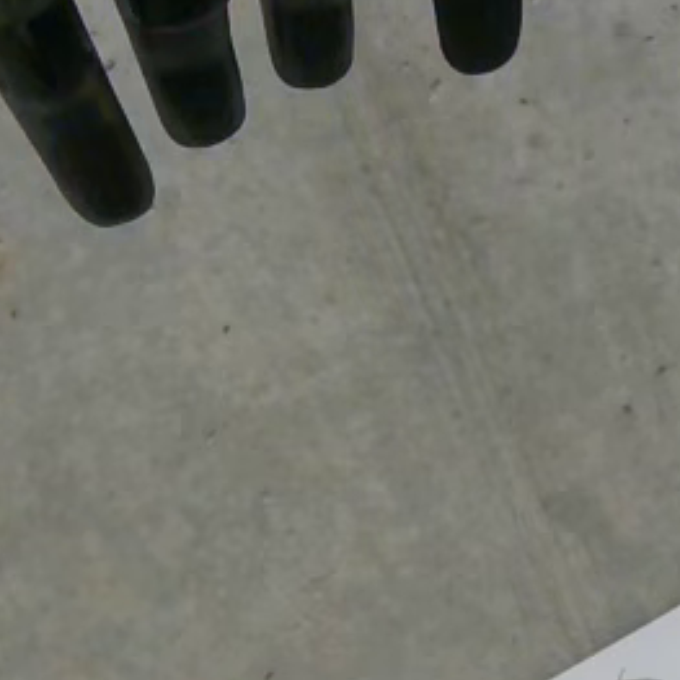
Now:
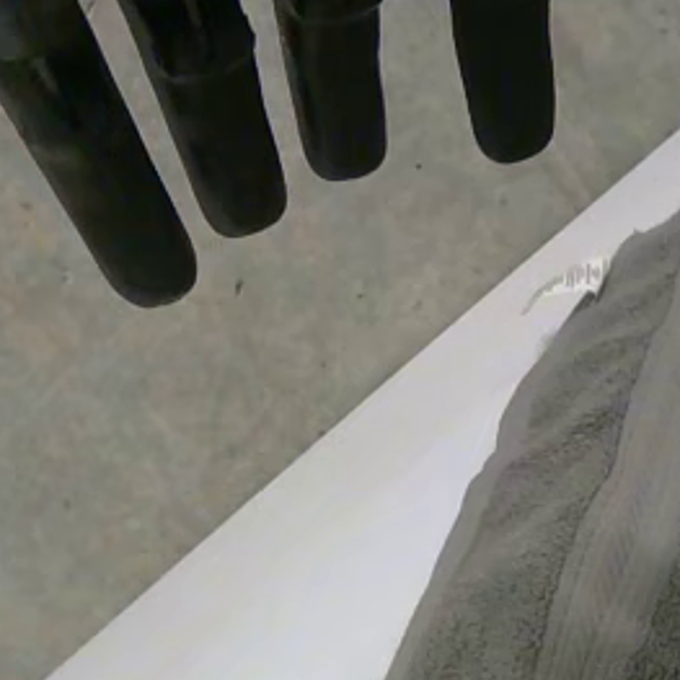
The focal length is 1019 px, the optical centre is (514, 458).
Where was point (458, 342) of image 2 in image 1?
out of view
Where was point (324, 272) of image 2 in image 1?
[344, 676]
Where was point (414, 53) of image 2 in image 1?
[469, 508]
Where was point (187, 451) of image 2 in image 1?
out of view
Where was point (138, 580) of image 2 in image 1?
out of view
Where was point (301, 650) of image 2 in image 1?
out of view
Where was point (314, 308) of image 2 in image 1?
out of view
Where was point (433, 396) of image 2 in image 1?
out of view
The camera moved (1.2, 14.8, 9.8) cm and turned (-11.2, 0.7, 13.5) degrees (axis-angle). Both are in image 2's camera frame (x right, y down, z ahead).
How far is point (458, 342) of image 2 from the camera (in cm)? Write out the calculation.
In image 1: out of view, so can't triangulate
Depth by eye ≈ 59.8 cm
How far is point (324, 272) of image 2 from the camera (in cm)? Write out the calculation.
In image 1: (344, 676)
Lens distortion: small
Corrected for the turn = (344, 676) rotated by (11.2, -0.7, -13.5) degrees = (367, 510)
Disparity in y = 510 - 272 = 238 px
Pixels from centre = 510 - 458 = 52 px
Depth = (focal length * move down - pixels from centre * move ahead) / disparity = (1019 * 14.8 - 52 * 9.8) / 238 = (15081.2 - 509.6) / 238 = 14571.6 / 238 = 61.2 cm
